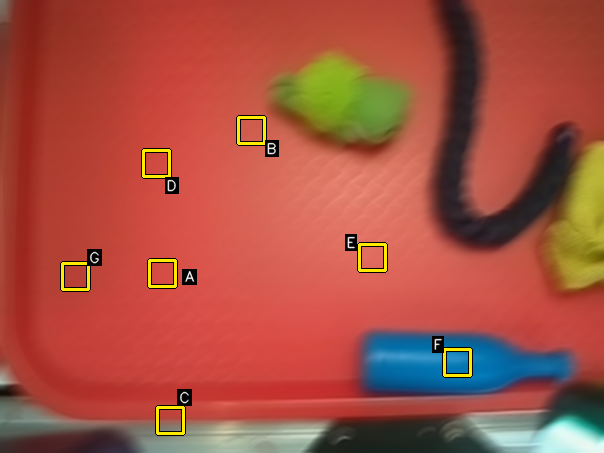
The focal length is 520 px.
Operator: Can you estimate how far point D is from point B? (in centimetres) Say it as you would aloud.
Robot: six centimetres
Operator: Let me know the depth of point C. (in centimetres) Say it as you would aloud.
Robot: twenty-eight centimetres
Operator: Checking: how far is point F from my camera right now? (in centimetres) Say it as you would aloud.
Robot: twenty-five centimetres
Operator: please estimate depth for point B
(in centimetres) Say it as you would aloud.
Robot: thirty-one centimetres
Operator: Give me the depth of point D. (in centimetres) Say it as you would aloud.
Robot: thirty-one centimetres
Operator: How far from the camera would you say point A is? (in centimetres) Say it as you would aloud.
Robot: thirty centimetres
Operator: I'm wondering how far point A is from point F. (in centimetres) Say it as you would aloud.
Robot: seventeen centimetres
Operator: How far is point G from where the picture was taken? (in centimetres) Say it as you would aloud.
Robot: thirty centimetres
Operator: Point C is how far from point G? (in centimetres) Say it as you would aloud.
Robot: ten centimetres
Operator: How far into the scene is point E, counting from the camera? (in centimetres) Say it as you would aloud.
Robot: twenty-nine centimetres
